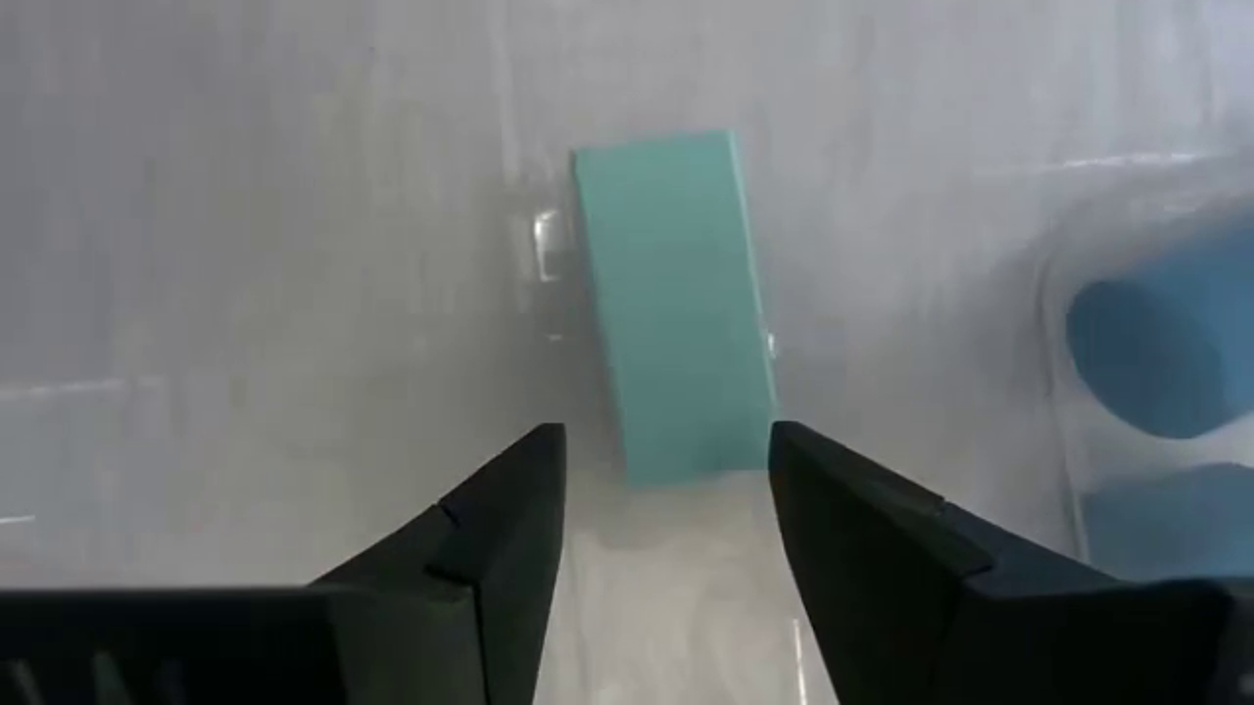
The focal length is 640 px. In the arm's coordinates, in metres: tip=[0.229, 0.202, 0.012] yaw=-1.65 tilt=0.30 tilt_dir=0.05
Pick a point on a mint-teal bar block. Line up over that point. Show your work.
Mint-teal bar block: at (667, 304)
Spot straight below the gripper: (684, 453)
Offset right in the picture ≈ -0.003 m
Offset up in the picture ≈ 0.026 m
Picture right, in the arm's axes = (cos(yaw), sin(yaw)) = (cos(-1.65), sin(-1.65)) = (-0.079, -0.997)
Picture up, in the arm's axes = (-sin(yaw), cos(yaw)) = (0.997, -0.079)
Move = offset right × picture right + offset up × picture up = -0.003 × (-0.079, -0.997) + 0.026 × (0.997, -0.079) = (0.026, 0.001) m
Goal = tip + move = (0.229, 0.202) + (0.026, 0.001) = (0.255, 0.203) m
Length of the move = √(0.026² + 0.001²) = 0.026 m
Lined up before the move (within 0.02 m)? 0.026 ≥ 0.02, so no
